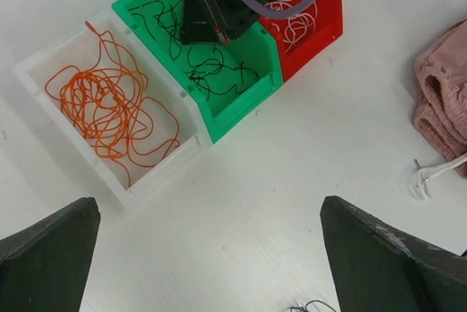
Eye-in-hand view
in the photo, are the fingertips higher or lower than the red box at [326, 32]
Lower.
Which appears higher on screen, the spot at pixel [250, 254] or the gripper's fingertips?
The gripper's fingertips.
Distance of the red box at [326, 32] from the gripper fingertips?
Approx. 42 cm.
